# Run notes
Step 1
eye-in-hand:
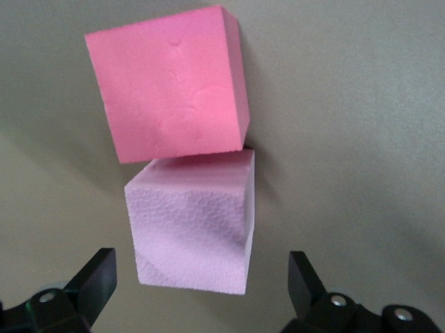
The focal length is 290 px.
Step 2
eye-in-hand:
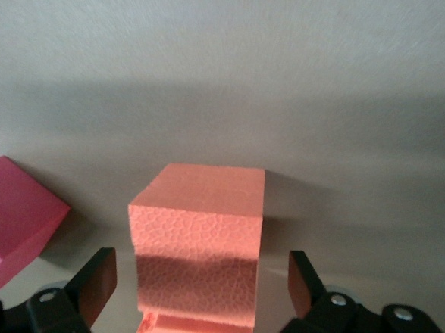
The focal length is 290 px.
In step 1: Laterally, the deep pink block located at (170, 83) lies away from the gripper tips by eleven millimetres left.
